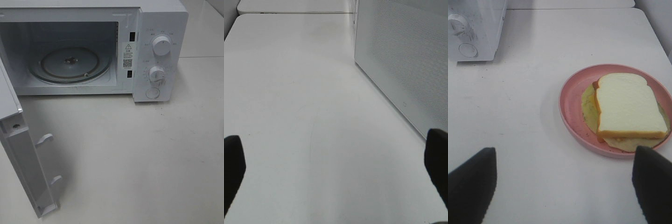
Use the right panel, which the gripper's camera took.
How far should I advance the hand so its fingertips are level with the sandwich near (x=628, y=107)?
24.9 centimeters

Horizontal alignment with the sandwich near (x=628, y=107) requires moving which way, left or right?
Right

